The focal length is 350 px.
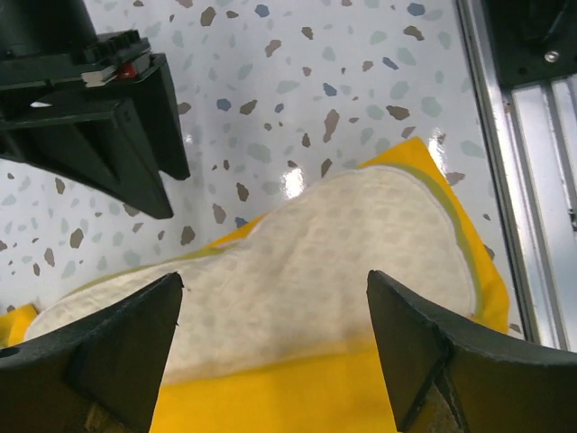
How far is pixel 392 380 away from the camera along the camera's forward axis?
0.12 m

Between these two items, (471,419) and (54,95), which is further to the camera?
(54,95)

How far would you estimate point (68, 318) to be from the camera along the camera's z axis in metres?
0.27

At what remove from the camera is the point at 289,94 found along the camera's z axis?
0.33m

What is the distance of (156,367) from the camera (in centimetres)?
11.9

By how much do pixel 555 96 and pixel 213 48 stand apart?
1.018 ft

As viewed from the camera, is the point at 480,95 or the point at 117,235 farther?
the point at 117,235

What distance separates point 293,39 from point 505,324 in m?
0.31

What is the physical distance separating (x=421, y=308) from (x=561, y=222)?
0.810ft

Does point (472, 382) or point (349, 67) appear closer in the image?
point (472, 382)

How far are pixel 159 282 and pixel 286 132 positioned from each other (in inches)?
9.02

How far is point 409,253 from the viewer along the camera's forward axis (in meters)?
0.24

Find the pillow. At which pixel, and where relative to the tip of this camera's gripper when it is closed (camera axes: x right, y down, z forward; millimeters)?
[361, 225], offset (55, -20, 99)

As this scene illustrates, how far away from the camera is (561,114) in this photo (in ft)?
0.92

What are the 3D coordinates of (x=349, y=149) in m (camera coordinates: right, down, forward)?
(0.049, -0.063, 0.315)

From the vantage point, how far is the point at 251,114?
1.104 feet

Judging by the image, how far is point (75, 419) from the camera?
2.92 inches

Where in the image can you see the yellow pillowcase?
[288, 397]

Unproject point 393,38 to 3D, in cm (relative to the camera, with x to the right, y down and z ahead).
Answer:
(8.9, -16.3, 31.5)
